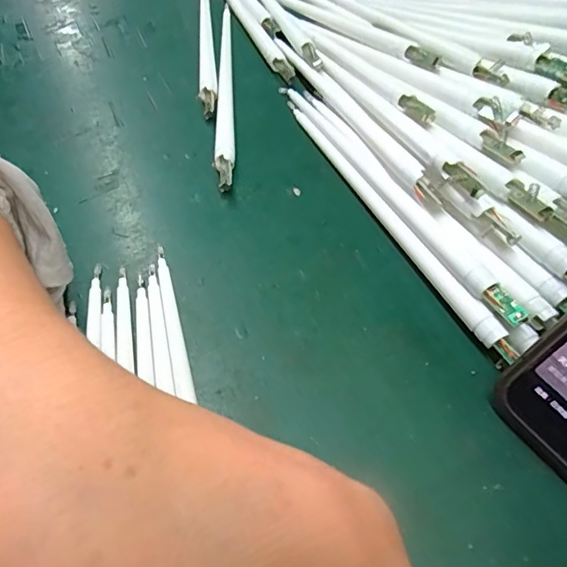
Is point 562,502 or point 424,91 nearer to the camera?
point 562,502

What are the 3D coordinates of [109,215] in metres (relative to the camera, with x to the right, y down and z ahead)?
(-0.095, -0.037, 0.259)

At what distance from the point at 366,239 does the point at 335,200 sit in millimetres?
32

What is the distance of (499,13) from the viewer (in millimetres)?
318

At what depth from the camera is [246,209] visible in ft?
0.884

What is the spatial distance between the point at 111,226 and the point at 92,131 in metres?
0.085

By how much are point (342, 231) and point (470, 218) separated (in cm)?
6.0

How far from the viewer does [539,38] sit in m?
0.286

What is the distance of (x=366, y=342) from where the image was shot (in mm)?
229

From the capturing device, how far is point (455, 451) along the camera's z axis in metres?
0.204

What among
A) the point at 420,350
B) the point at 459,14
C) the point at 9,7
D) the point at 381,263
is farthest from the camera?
the point at 9,7

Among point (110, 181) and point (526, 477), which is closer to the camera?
point (526, 477)

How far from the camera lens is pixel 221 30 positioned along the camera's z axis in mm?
372

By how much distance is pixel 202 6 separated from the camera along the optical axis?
0.389m

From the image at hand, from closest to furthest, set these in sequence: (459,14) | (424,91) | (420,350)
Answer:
(420,350)
(424,91)
(459,14)

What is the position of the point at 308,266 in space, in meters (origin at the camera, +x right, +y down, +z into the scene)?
(0.011, -0.009, 0.251)

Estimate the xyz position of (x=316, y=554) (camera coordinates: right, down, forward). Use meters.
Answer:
(0.005, 0.046, 0.086)

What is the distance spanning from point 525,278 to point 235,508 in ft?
0.623

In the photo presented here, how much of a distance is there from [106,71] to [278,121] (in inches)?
5.23

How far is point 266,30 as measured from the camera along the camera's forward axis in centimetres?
36.6

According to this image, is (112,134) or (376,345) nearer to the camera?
(376,345)

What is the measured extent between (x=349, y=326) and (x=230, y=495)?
15.1 cm

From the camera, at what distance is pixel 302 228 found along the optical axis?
0.266m
